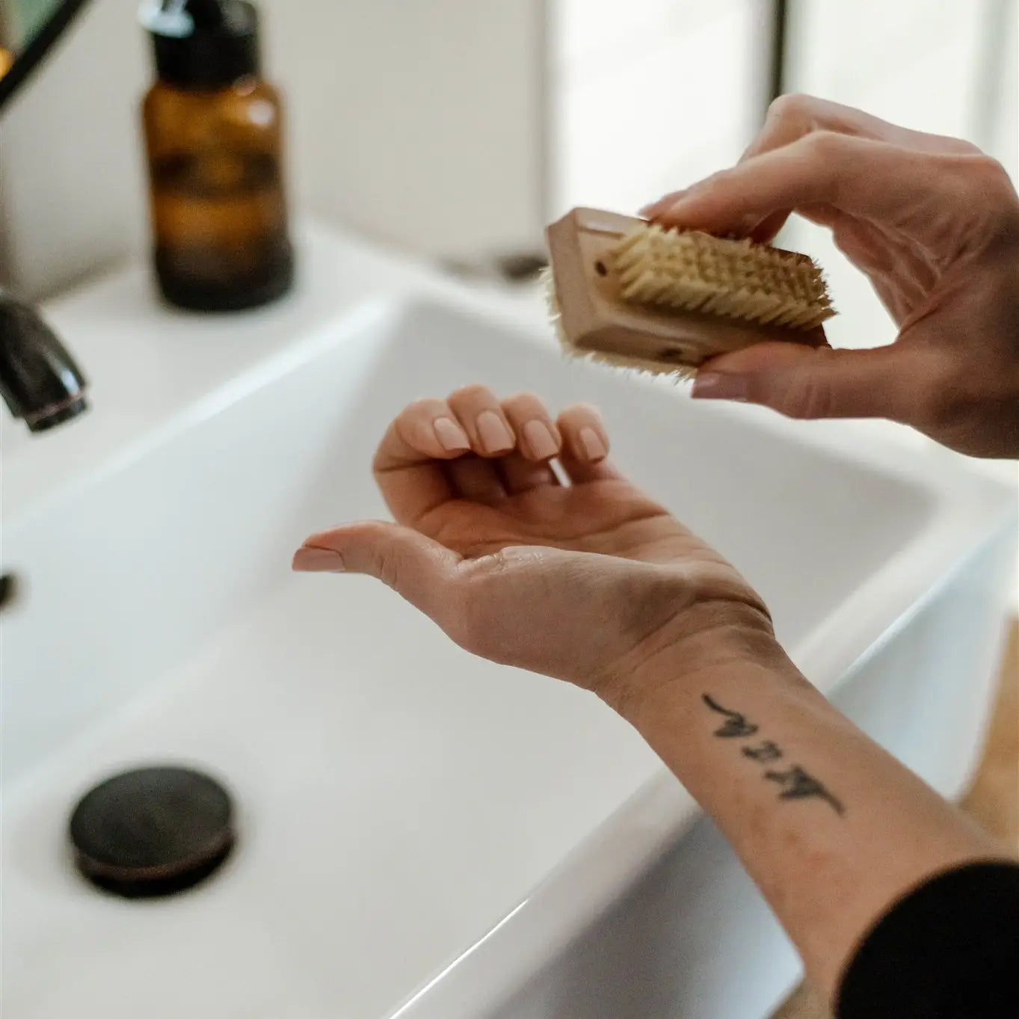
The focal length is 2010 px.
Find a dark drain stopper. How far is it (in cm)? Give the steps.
Location: (152, 830)
Endpoints: (75, 847), (232, 814)
Size in the image = sqrt((232 - 75)^2 + (847 - 814)^2) = 160 px
Real size: about 6.4 cm
Distance from the camera = focal length * real size / size in the image = 2010 * 6.4 / 160 = 80.4 cm
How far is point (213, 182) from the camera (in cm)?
91.4
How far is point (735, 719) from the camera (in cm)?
64.2
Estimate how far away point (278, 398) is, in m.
0.934
